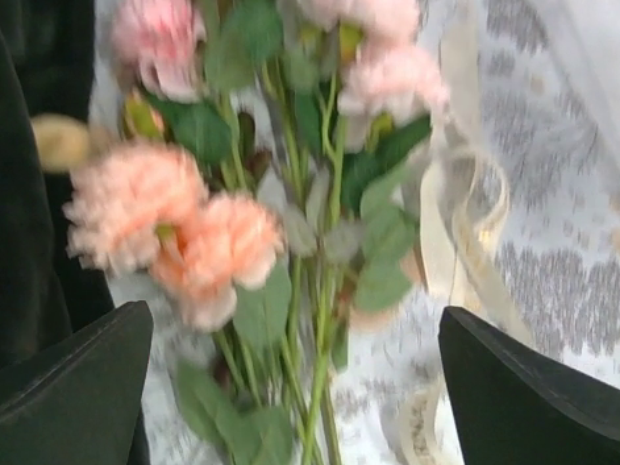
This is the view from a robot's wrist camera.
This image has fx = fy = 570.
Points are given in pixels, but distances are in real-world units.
| the spot at pixel (558,282) ↔ the spot at pixel (335,366) distance | 6 in |
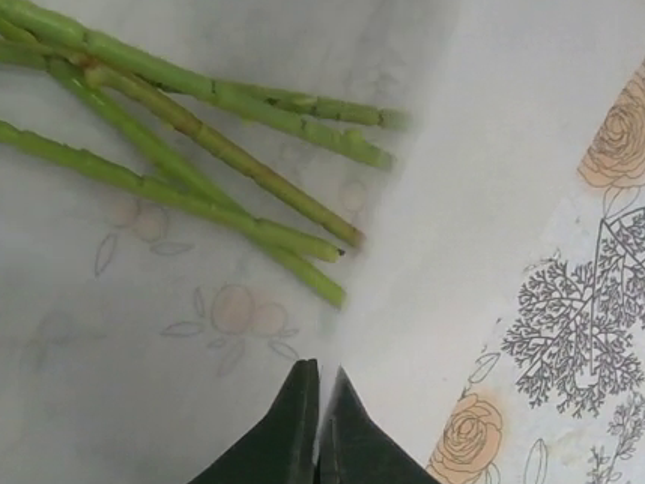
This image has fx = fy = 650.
| the spot at pixel (596,163) ↔ the spot at pixel (320,38) distance | 4 in |
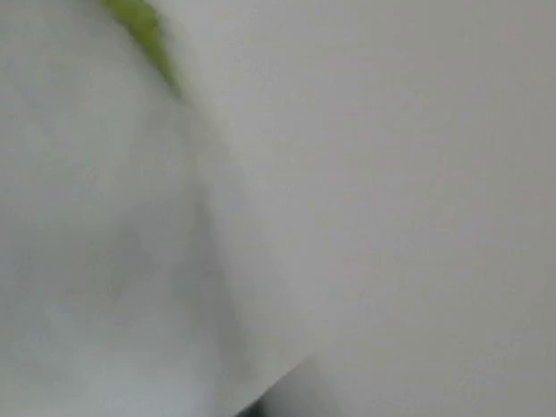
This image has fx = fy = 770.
| the spot at pixel (34,192) ↔ the spot at pixel (75,90) distance | 1 in |
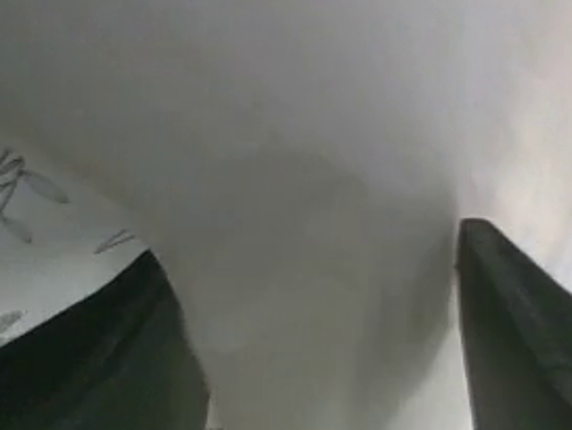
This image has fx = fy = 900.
| the spot at pixel (508,370) ↔ the spot at pixel (562,223) distance | 4 in |
